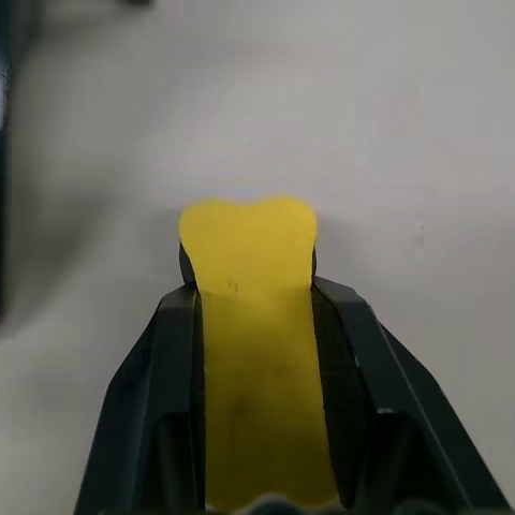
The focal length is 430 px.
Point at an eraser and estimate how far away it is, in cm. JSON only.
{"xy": [249, 354], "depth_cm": 8.7}
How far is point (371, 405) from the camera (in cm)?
6.2
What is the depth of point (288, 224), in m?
0.100
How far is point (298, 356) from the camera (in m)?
0.087
